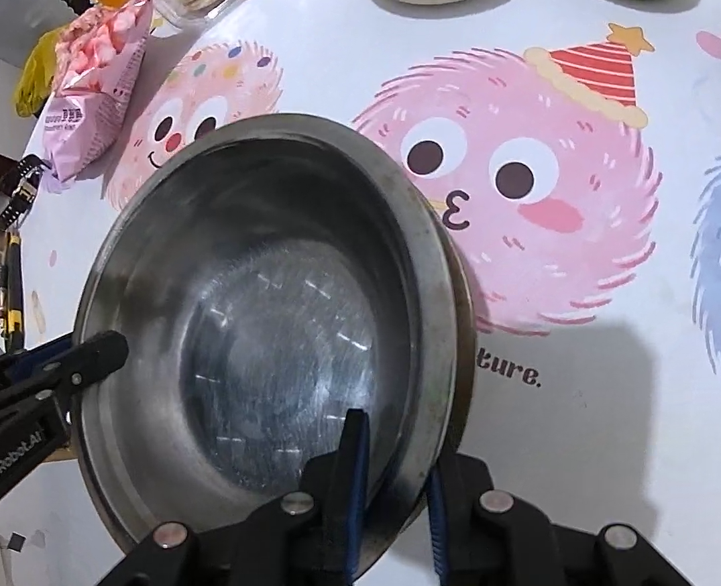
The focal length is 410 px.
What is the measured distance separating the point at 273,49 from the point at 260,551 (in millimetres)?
296

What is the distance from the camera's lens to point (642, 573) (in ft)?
0.152

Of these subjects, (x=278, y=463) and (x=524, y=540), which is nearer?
(x=524, y=540)

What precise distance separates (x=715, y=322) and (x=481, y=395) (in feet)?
0.390

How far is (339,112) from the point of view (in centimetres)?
22.2

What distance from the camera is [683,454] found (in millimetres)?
132

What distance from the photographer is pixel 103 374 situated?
0.539 ft

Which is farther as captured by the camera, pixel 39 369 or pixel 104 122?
pixel 104 122

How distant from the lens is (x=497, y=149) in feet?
0.612

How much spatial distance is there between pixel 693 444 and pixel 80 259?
17.11 inches

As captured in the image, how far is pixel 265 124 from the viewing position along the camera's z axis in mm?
148

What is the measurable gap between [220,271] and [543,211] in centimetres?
15.4

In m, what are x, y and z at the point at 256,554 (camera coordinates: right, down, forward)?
(-0.019, 0.045, 0.060)

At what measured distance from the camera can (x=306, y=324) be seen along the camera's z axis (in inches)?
6.69

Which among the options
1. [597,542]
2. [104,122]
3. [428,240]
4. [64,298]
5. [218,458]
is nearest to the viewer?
[597,542]

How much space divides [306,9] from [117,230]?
21.1 cm

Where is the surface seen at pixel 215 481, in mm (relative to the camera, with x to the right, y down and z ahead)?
(-69, 86, 169)

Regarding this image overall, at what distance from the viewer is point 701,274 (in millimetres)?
142

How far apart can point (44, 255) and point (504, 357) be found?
419 mm

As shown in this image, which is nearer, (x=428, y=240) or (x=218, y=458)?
(x=428, y=240)

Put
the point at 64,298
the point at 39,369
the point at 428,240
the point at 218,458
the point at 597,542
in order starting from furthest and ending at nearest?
the point at 64,298 → the point at 218,458 → the point at 39,369 → the point at 428,240 → the point at 597,542

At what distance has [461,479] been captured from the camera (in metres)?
0.085

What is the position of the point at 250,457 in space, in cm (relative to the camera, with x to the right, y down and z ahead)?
(-5.0, 7.2, 16.8)
